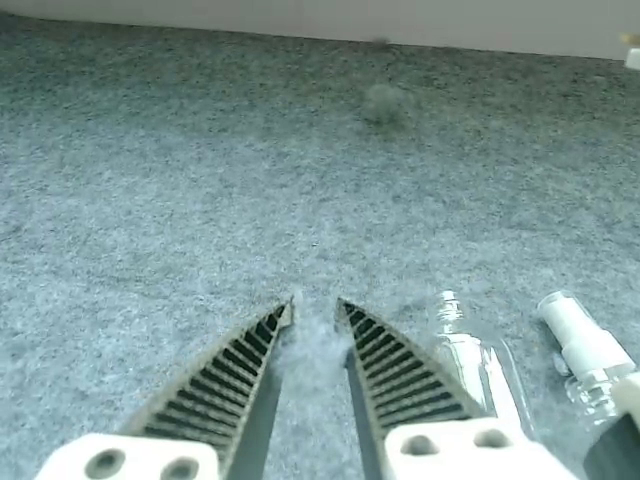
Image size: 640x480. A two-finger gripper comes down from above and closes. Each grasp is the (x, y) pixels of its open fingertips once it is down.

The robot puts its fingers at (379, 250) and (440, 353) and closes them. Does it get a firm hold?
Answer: No

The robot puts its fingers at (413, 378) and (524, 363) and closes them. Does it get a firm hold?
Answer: Yes

